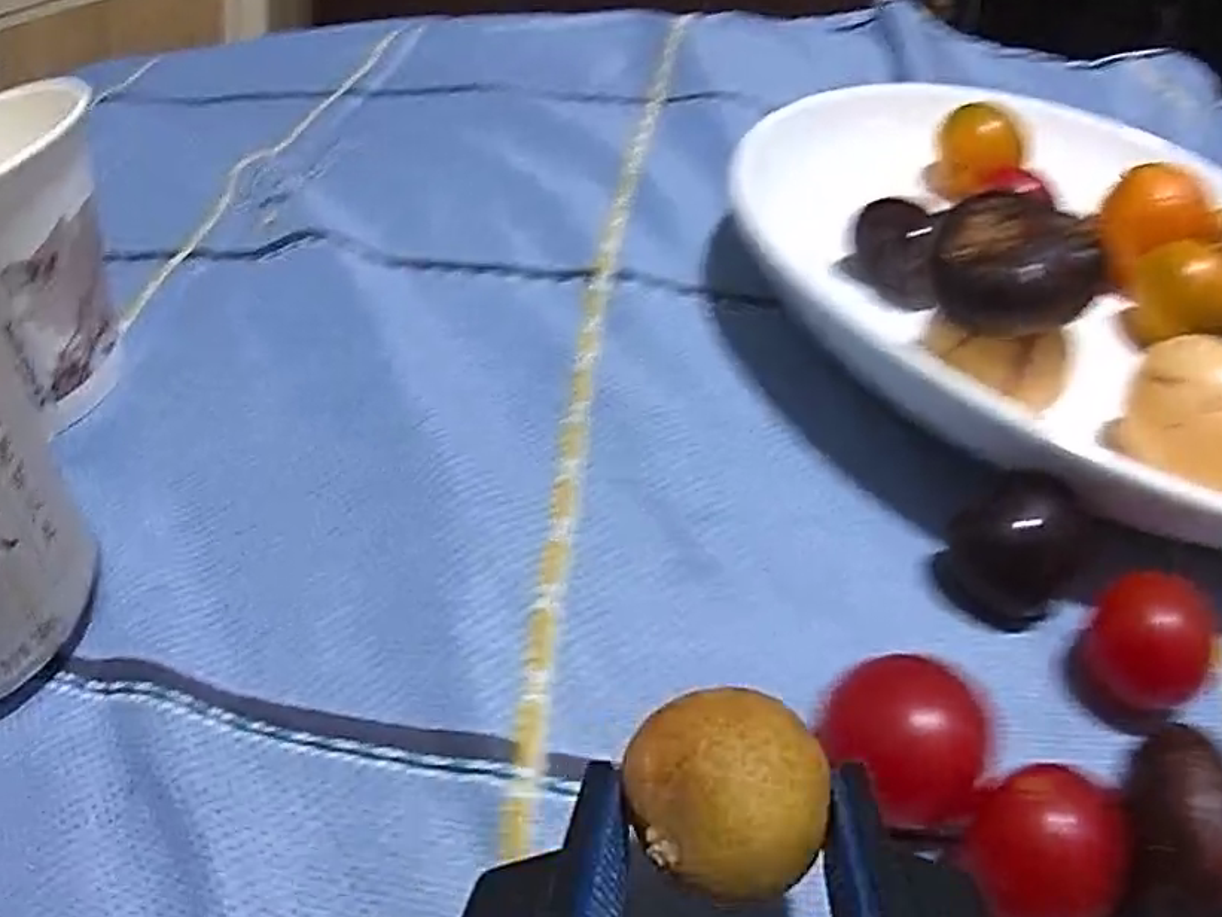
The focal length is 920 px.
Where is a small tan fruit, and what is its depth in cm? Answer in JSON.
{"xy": [722, 771], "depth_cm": 10.9}
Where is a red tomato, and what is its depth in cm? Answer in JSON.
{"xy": [1045, 846], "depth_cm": 13.2}
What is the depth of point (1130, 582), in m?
0.18
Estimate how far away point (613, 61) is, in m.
0.41
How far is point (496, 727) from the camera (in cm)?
16.6
